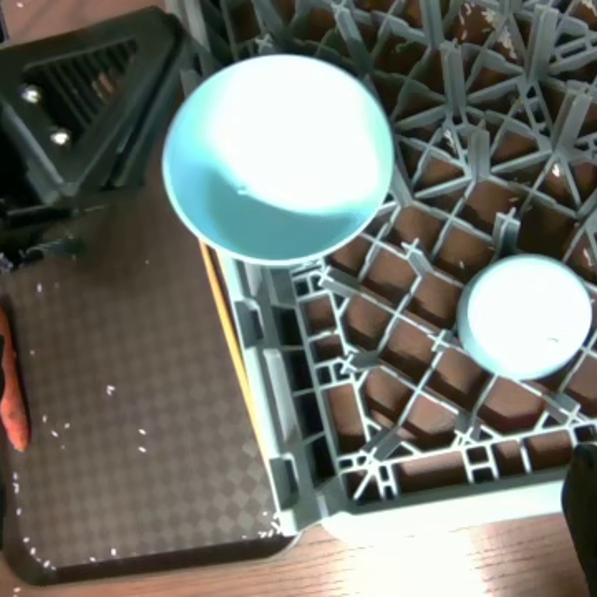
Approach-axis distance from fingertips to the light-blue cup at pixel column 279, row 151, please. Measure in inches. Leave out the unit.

9.8

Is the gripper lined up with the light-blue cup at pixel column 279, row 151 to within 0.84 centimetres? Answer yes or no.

no

